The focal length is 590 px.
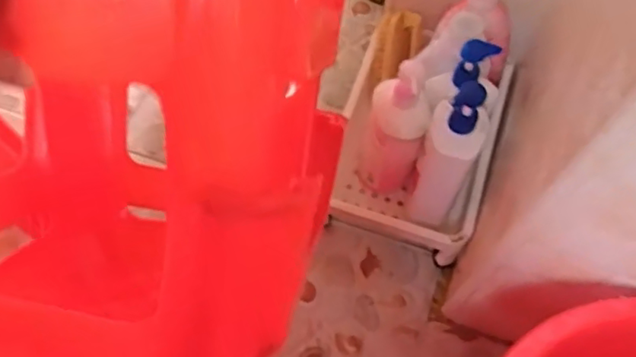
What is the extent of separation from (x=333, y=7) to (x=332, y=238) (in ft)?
1.511

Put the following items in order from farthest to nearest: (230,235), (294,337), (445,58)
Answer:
(294,337), (445,58), (230,235)

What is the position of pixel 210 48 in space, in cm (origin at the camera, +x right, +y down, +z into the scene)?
(-8.1, -9.7, 44.1)

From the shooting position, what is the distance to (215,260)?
0.412m

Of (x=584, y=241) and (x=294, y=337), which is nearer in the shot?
(x=584, y=241)

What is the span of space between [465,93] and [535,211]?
19.8 centimetres

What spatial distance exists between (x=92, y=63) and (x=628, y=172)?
1.348 ft

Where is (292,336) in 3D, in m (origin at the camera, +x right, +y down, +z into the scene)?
(-0.039, 0.240, 0.889)

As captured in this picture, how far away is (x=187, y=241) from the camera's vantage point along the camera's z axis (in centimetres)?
40.5

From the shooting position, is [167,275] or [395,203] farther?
[395,203]

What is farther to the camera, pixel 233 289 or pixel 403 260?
pixel 403 260

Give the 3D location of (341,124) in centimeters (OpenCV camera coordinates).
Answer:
(2.8, -6.5, 70.8)

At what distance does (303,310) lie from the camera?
0.910 metres

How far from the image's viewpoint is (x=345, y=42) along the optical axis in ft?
3.800

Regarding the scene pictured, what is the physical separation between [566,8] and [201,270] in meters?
0.709

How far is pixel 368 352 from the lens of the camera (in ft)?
2.917

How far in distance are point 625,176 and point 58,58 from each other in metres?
0.432

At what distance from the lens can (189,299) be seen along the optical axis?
41.7cm

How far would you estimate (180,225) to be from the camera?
402 mm

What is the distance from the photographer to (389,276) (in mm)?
944

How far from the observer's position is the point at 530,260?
0.636 meters

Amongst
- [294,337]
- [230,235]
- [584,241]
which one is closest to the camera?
[230,235]

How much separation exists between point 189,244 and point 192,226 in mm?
13
